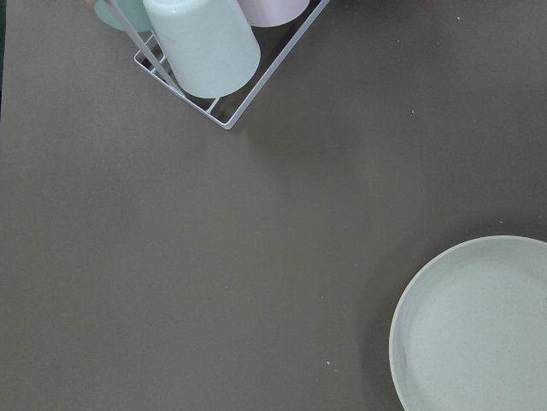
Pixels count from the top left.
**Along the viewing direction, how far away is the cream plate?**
35.8cm

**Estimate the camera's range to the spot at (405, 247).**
38.0cm

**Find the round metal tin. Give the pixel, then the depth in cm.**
not in frame

